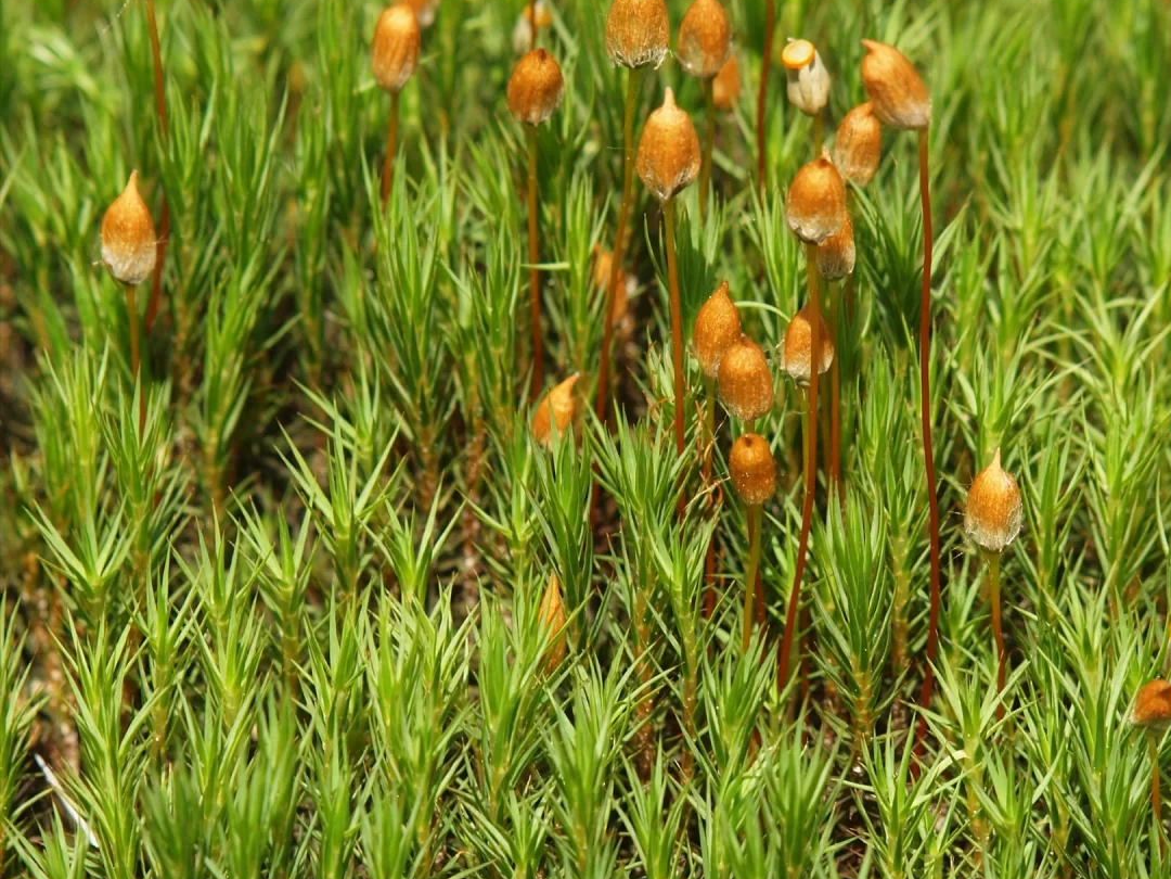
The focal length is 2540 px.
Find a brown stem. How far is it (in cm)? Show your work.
Pixel: (925, 405)
Opposite edges: (925, 127), (929, 705)
Size in the image = √((929 − 925)² + (705 − 127)²) = 578 px
Actual size ≈ 4.1 cm
Depth = focal length × actual size ÷ size in the image = 2540 × 4.1 ÷ 578 = 18.0 cm
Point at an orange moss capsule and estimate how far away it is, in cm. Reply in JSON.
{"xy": [638, 21], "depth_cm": 17.9}
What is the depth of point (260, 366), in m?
0.203
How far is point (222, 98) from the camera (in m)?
0.202
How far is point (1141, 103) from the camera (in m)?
0.222
